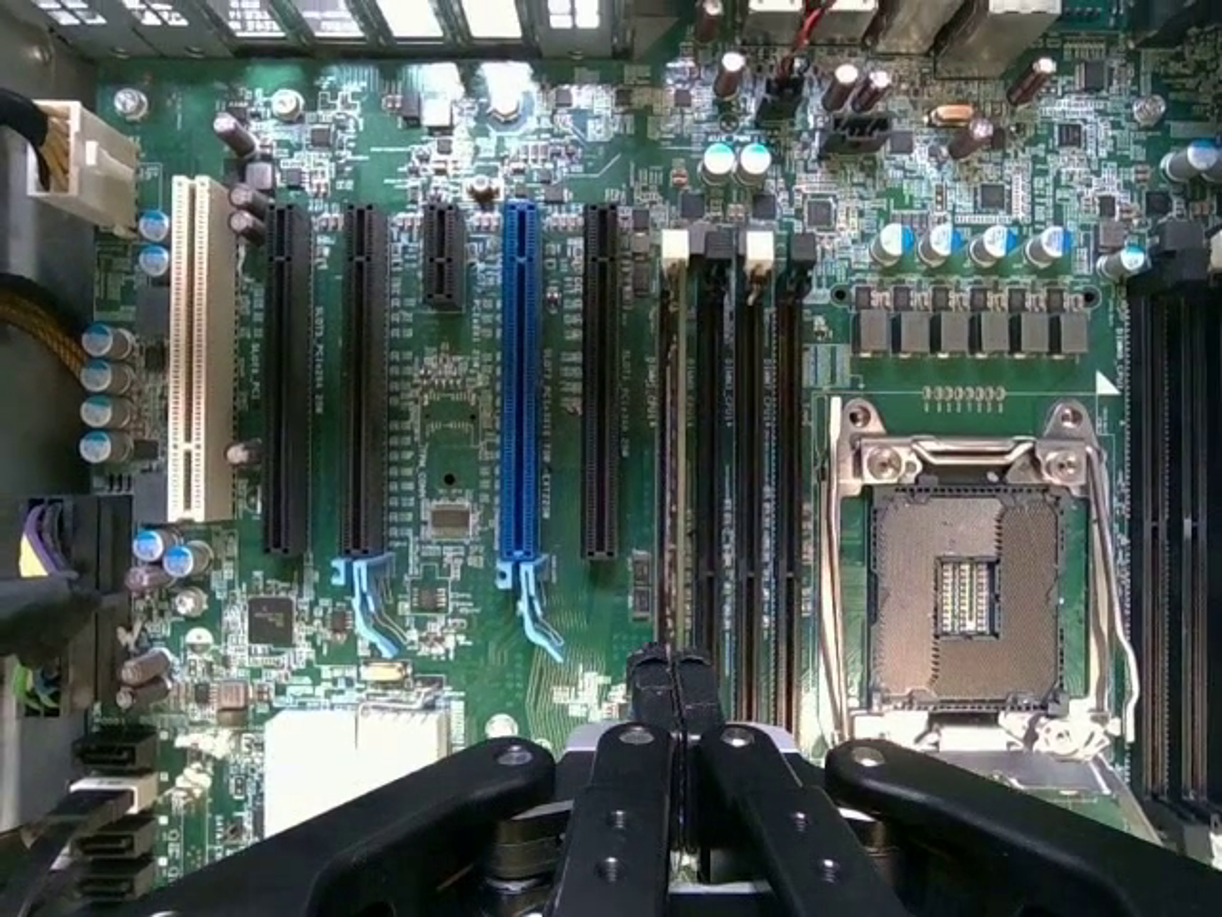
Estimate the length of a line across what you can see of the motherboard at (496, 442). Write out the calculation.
True size ≈ 26.7 cm
Edge pixels: (96, 463), (1124, 411)
Size in the image = √((1124 − 96)² + (463 − 411)²) = 1029 px
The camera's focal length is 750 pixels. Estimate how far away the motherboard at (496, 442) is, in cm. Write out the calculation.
Distance from the camera = focal length × true size / size in the image = 750 × 26.7 / 1029 = 19.5 cm
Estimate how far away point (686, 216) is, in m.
0.197
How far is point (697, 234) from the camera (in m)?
0.194
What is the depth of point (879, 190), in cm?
19.7
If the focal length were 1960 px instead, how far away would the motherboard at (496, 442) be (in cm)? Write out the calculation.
Distance from the camera = focal length × true size / size in the image = 1960 × 26.7 / 1029 = 50.9 cm
